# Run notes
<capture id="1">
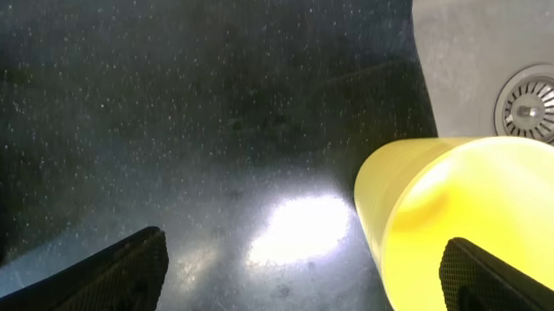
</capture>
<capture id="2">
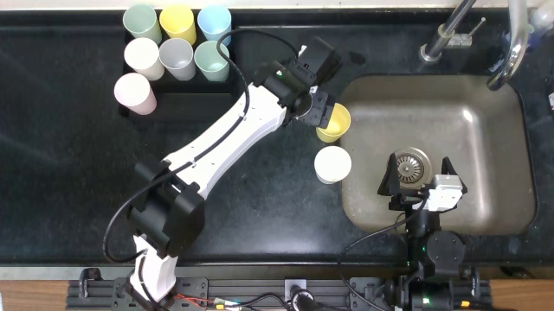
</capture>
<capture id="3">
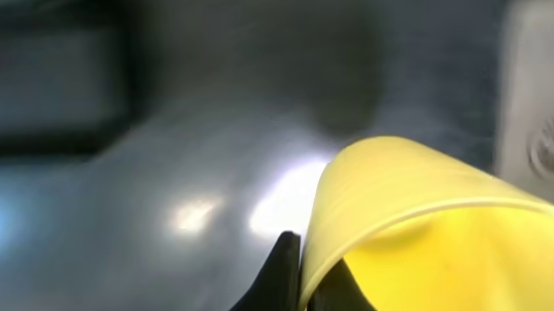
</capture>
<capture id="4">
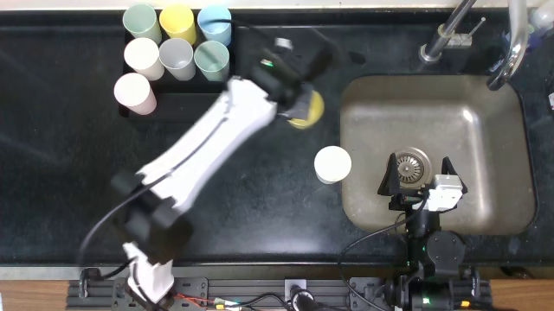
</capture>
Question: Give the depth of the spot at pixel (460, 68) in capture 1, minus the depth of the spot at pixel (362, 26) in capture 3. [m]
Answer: -0.04 metres

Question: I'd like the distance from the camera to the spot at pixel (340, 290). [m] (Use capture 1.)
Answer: roughly 0.20 metres

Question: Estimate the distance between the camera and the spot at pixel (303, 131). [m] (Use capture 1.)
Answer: roughly 0.19 metres

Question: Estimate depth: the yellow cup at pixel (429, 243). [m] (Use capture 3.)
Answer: roughly 0.14 metres

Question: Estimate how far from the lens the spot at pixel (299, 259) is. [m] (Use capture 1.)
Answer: roughly 0.20 metres

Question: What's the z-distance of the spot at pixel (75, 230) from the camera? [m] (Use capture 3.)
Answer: roughly 0.25 metres

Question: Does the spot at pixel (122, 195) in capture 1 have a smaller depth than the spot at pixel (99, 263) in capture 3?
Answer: yes

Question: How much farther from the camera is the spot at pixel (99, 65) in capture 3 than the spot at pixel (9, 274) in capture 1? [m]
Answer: 0.04 metres

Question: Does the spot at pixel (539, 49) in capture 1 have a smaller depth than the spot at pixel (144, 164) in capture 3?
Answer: yes

